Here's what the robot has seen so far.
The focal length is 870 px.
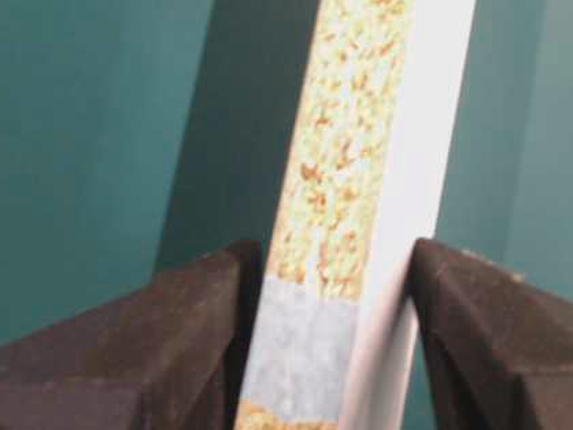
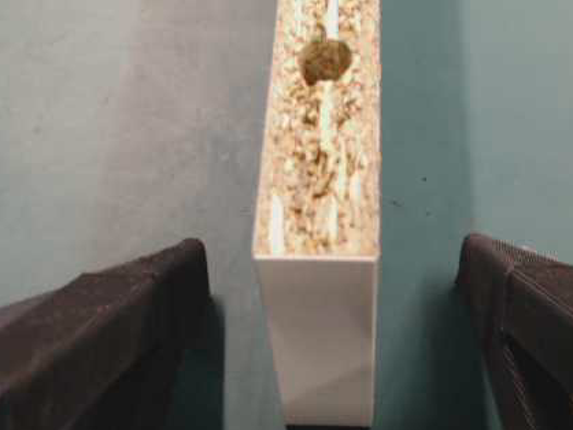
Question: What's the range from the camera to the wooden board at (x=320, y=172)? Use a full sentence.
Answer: From the lens, the wooden board at (x=320, y=172) is about 11.4 centimeters away.

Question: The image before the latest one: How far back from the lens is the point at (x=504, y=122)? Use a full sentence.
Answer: The distance between the camera and the point at (x=504, y=122) comes out to 19.1 centimeters.

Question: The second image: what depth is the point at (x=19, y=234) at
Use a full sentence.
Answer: The point at (x=19, y=234) appears at a camera distance of 18.6 centimeters.

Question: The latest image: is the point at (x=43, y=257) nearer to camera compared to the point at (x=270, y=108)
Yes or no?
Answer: No

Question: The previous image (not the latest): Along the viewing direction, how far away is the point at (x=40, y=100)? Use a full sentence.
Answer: The scene depth at the point at (x=40, y=100) is 22.7 centimeters.

